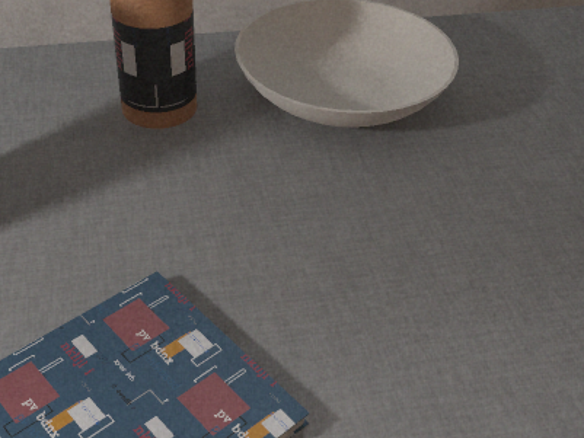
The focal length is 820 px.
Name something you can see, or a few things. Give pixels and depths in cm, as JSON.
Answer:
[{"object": "bowl", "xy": [345, 60], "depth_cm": 70.2}, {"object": "bottle", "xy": [153, 31], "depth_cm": 56.8}, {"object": "book", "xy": [77, 431], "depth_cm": 41.3}]

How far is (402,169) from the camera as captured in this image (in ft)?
1.965

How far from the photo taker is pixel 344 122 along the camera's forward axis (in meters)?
0.594

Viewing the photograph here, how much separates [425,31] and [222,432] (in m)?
0.402

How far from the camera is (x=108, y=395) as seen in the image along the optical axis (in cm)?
43.0

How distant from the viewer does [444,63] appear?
0.651 meters

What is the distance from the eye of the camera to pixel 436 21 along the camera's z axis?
77.1 cm

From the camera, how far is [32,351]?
0.449 m

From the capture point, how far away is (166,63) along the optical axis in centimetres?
58.8

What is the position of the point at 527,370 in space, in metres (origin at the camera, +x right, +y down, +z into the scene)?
(0.133, 0.085, 0.467)

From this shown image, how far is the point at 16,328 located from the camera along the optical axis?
0.474 metres

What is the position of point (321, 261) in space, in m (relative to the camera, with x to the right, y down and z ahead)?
(0.019, 0.027, 0.525)
